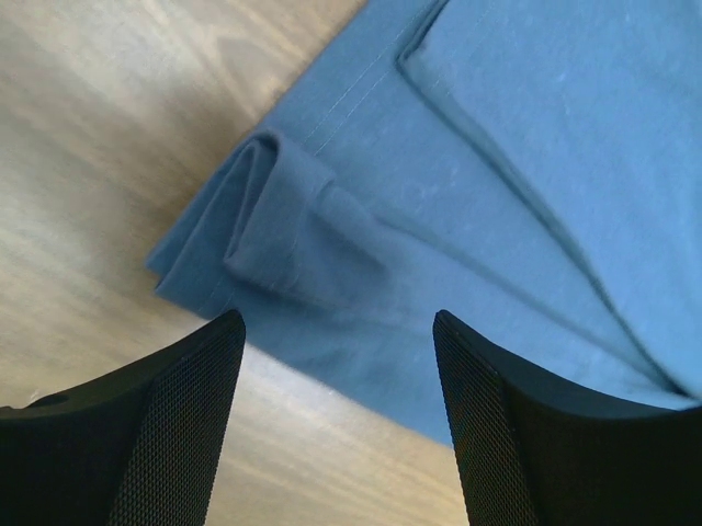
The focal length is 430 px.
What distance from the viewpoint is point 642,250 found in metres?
0.24

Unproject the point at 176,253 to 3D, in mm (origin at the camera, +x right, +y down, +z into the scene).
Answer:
(-62, -5, 149)

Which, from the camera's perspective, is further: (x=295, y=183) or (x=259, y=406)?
(x=259, y=406)

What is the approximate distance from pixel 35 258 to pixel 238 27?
100 mm

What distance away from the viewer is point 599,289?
0.766 ft

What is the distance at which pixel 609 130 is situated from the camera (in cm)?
20.8

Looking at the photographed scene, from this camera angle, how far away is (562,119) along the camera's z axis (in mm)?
195

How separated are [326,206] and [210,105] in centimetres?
5.2

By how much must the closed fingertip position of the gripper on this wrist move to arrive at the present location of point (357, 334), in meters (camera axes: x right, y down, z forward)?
(0.007, 0.012, 0.035)

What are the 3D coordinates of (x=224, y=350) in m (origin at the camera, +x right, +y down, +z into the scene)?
(-0.040, 0.025, 0.130)

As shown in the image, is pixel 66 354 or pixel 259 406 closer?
pixel 66 354

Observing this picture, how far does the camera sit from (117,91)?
133mm

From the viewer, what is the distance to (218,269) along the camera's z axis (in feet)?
0.51

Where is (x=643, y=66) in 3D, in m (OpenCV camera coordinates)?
(0.137, -0.096, 0.201)

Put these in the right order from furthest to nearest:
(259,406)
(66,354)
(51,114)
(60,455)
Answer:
1. (259,406)
2. (66,354)
3. (51,114)
4. (60,455)

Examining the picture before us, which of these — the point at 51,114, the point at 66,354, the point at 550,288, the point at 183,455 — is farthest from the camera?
the point at 550,288

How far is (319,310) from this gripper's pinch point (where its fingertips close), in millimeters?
26

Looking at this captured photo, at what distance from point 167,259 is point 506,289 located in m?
0.15

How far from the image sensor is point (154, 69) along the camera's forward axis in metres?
0.13

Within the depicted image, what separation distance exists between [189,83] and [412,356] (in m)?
0.14

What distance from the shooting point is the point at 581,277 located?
0.743ft

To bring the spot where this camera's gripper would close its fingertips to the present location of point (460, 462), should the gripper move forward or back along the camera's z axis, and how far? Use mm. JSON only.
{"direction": "back", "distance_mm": 31}

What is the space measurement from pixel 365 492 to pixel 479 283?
126 mm

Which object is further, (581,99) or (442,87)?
(581,99)

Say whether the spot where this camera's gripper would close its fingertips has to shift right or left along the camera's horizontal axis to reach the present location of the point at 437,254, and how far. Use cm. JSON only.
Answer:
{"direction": "right", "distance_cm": 4.2}

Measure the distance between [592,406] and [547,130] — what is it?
0.16 m

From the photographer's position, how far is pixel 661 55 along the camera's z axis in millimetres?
204
